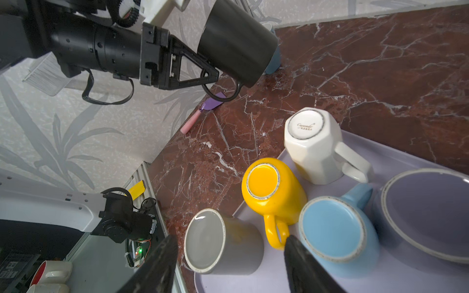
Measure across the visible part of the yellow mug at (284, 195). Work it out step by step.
True size ≈ 7.7 cm
Edge pixels: (256, 212), (301, 186)
Size in the image = √((301 − 256)² + (212 − 186)²) = 52 px
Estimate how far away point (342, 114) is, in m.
0.319
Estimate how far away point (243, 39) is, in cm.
22.0
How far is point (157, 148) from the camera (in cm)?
72.9
